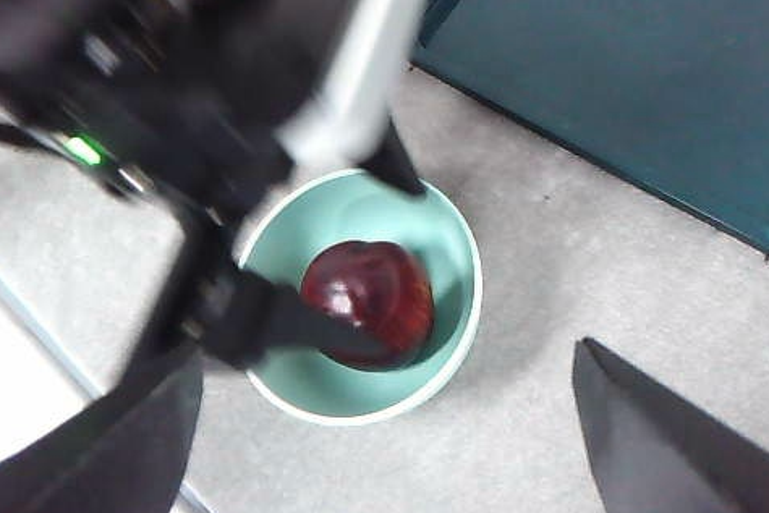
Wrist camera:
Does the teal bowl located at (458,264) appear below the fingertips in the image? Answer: no
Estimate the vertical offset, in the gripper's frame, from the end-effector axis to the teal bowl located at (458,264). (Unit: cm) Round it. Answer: down: 9 cm
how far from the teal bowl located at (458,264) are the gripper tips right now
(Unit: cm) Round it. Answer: approx. 23 cm
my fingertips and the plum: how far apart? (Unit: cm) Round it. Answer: approx. 20 cm
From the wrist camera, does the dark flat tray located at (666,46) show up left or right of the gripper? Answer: right
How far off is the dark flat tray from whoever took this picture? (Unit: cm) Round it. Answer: approx. 39 cm
